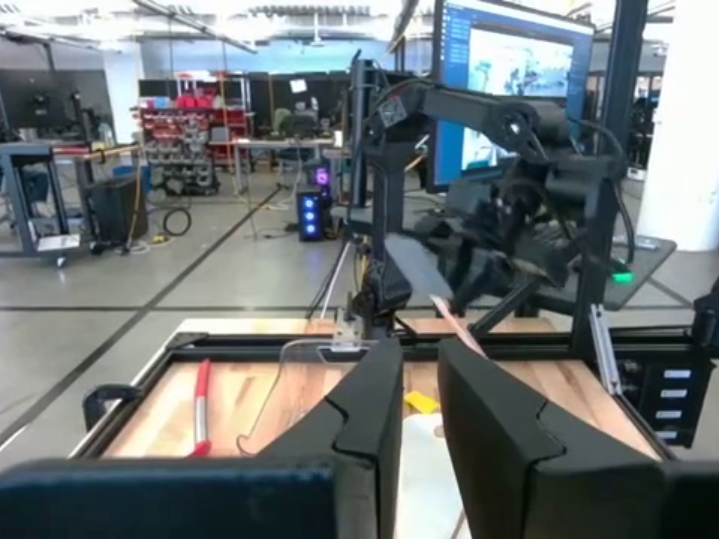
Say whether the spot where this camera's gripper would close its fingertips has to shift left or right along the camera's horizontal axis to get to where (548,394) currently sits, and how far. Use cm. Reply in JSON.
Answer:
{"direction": "right", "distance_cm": 23.3}

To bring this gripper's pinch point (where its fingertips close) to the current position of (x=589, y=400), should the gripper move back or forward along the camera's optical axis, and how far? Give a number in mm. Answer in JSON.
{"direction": "forward", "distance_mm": 500}

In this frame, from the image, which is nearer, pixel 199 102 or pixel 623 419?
pixel 623 419

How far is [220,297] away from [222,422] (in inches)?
87.68

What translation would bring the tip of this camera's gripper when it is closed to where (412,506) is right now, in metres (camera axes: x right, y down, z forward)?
(0.038, 0.212, 0.360)

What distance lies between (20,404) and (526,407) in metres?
2.329

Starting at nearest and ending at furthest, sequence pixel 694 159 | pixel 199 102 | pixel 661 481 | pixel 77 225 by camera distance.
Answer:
pixel 661 481
pixel 694 159
pixel 77 225
pixel 199 102

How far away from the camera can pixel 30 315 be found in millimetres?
2553

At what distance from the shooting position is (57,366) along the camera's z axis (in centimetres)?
214.5

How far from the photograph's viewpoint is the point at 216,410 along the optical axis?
61.0 centimetres

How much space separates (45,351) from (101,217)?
1.577 meters

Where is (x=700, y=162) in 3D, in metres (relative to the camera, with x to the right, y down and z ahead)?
(2.250, -0.708, 3.097)

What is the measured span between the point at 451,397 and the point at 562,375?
63.3 cm

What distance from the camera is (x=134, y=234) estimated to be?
12.152 ft

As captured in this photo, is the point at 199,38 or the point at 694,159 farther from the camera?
the point at 199,38

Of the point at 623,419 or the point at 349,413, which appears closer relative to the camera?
the point at 349,413

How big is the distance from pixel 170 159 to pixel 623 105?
14.208 feet

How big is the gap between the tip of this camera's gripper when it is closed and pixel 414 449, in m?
0.465

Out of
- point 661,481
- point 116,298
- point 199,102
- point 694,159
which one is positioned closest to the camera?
point 661,481

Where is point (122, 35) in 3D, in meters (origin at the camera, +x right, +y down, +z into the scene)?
(-2.092, -2.070, 4.342)

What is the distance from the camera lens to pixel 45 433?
176.8 centimetres

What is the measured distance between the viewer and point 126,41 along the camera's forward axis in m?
4.378

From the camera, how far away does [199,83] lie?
14.777 ft

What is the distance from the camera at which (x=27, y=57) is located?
4486 millimetres

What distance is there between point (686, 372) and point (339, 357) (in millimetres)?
556

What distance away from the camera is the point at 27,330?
7.924 ft

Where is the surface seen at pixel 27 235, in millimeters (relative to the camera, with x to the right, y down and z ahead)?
(-2204, -224, 3282)
